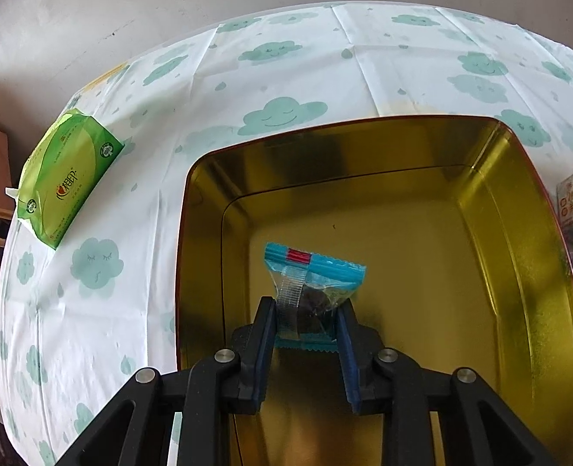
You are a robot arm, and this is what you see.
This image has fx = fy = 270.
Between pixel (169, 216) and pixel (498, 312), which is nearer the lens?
Pixel (498, 312), it seems.

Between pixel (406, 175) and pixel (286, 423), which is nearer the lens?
Pixel (286, 423), it seems.

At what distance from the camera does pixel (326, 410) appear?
About 11.5 centimeters.

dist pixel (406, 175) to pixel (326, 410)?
I get 14.6 centimeters.

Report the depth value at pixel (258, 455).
Close to 10.9 centimeters.

